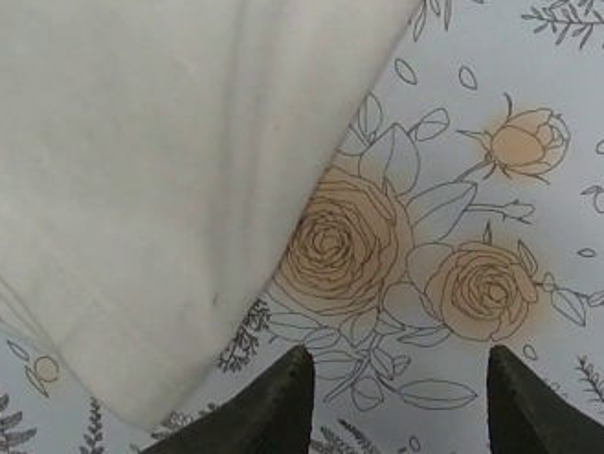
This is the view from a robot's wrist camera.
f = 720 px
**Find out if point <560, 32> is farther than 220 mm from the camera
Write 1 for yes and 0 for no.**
0

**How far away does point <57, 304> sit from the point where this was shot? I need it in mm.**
Point <57, 304> sits about 204 mm away.

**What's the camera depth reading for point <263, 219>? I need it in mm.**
Roughly 192 mm.

